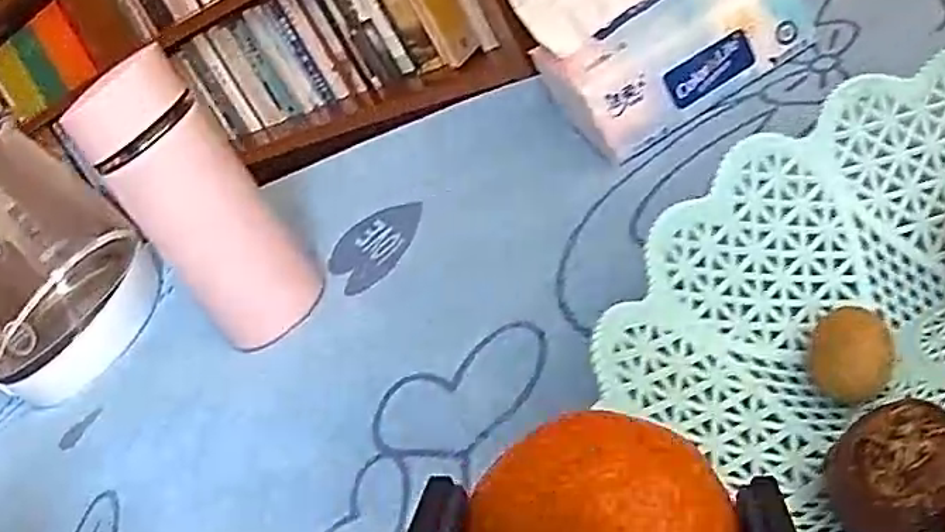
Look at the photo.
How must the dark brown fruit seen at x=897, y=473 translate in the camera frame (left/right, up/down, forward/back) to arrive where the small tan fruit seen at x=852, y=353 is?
Left: 0.1 centimetres, up: 2.6 centimetres and forward: 4.0 centimetres

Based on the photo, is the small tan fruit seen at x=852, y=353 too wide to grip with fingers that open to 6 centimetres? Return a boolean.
False

